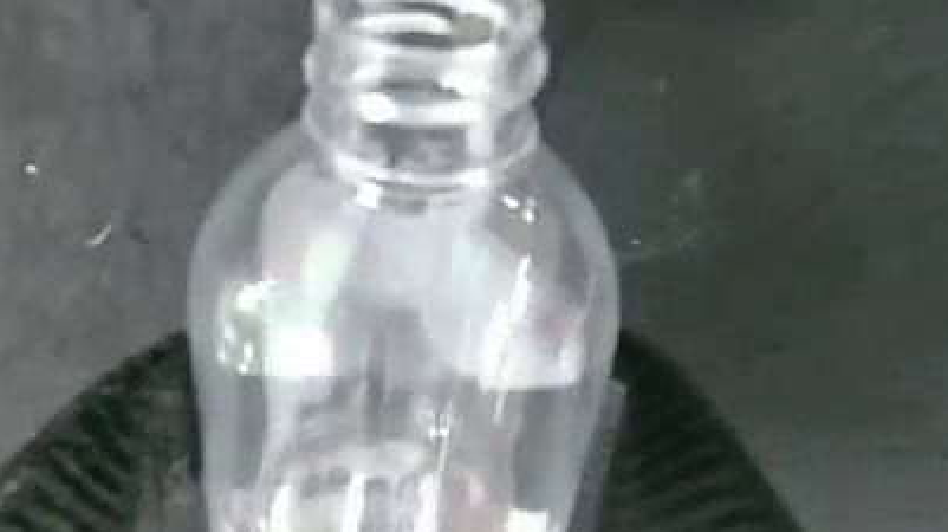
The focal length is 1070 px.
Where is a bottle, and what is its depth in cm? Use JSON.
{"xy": [405, 280], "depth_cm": 11.2}
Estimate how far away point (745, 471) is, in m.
0.10
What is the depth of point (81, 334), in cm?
14.5
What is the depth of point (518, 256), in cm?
11.2
